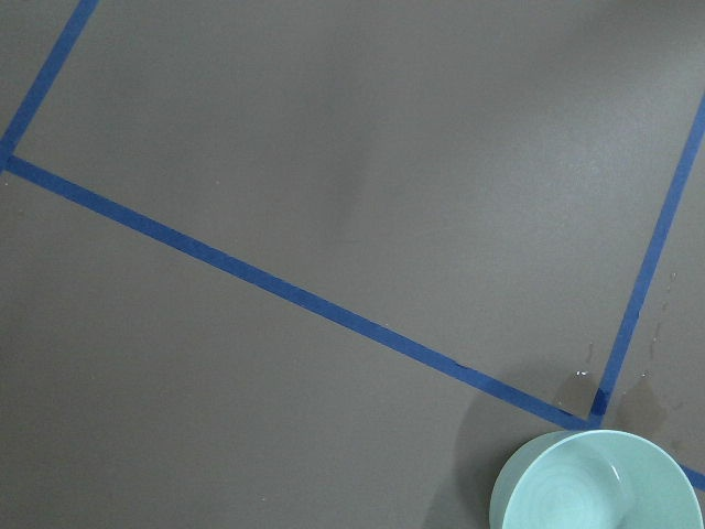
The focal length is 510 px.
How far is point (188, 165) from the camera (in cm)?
31.5
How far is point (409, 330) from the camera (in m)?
0.322
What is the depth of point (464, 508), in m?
0.316
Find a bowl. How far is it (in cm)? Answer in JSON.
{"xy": [596, 478], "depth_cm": 32.2}
